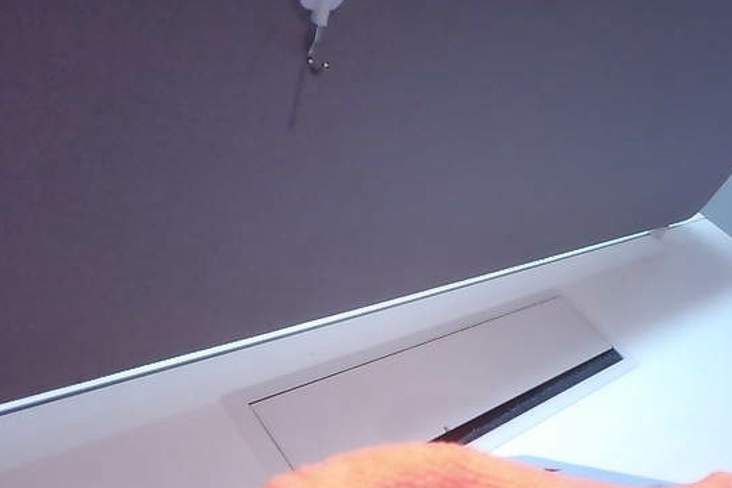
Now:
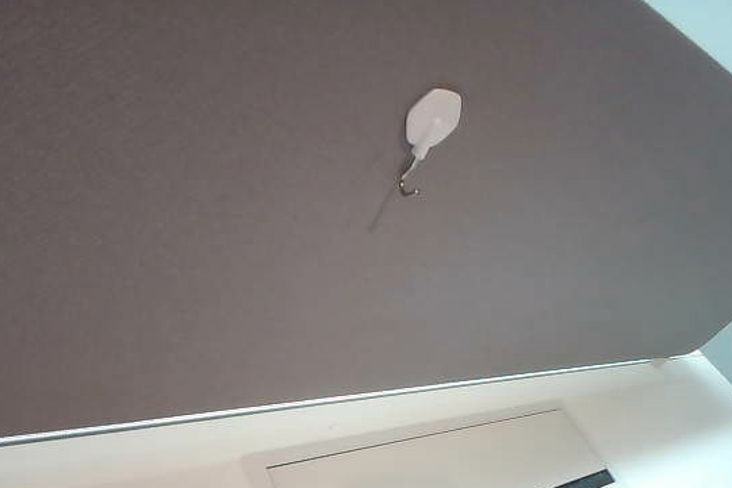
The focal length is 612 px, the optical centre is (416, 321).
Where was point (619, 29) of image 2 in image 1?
out of view
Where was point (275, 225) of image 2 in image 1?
[174, 133]
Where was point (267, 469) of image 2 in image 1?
[249, 405]
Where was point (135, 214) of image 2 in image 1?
[1, 143]
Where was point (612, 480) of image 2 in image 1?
[620, 358]
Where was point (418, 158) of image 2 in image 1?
[321, 26]
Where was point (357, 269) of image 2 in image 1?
[291, 174]
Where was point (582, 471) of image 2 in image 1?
[588, 354]
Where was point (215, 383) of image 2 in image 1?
[171, 325]
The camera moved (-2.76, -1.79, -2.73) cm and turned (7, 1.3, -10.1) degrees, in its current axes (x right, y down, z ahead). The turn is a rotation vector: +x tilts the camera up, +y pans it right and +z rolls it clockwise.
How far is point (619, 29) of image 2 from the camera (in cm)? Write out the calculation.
In image 1: out of view, so can't triangulate
Depth by eye: about 31.1 cm
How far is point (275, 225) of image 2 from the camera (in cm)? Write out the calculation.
In image 1: (174, 133)
Lens distortion: small
Corrected for the turn = (174, 133) rotated by (-7, -1.3, 10.1) degrees = (196, 171)
Shift in x = 196 - 275 = -79 px
Pixels from centre = 196 - 416 = -220 px
Depth = (focal length * move right - pixels from centre * move ahead) / shift = (612 * (-2.76) - (-220) * (-2.73)) / (-79) = (-1689.12 - 600.6) / (-79) = -2289.72 / (-79) = 29.0 cm
